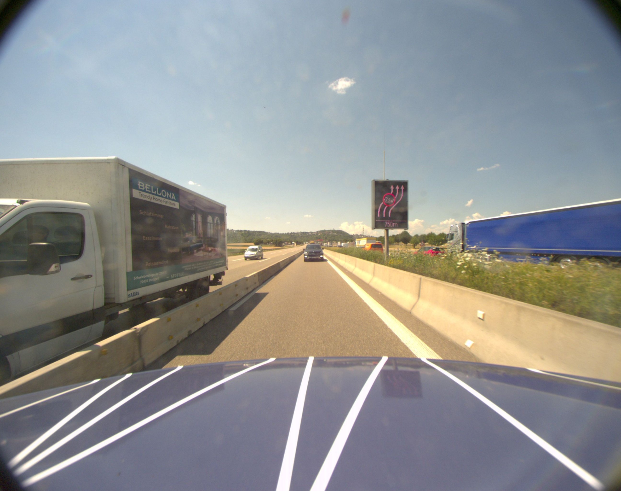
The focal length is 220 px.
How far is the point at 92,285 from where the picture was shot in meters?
3.08

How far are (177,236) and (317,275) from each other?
27.4 feet

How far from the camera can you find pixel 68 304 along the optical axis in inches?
109

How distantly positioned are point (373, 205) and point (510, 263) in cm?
1476

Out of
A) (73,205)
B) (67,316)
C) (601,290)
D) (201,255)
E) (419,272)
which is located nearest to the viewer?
(67,316)

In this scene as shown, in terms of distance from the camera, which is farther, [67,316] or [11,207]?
[11,207]

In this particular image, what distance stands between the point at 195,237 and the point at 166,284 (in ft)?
4.82

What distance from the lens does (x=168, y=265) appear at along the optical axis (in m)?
4.51

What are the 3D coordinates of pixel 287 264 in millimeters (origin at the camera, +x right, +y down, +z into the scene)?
(-2051, 1355, 18176)

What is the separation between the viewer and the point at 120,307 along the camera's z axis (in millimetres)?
3472

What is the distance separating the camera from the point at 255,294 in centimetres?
774

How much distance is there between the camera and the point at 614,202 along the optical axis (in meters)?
10.5

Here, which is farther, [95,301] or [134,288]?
[134,288]

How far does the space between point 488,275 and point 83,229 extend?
7.34 m

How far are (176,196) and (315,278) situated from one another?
7553 mm

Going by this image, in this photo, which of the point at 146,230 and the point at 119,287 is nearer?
the point at 119,287

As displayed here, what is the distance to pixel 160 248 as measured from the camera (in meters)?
4.24

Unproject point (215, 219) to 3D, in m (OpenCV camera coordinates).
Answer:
(-2.98, -0.90, 6.79)

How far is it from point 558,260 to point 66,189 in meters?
20.8

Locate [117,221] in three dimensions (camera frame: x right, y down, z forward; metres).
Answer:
(-3.08, -0.42, 3.45)

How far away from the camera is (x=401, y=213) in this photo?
11089 mm

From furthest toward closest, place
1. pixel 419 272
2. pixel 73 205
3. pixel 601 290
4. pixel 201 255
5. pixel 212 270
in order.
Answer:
pixel 419 272, pixel 212 270, pixel 201 255, pixel 73 205, pixel 601 290

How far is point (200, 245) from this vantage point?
578 cm
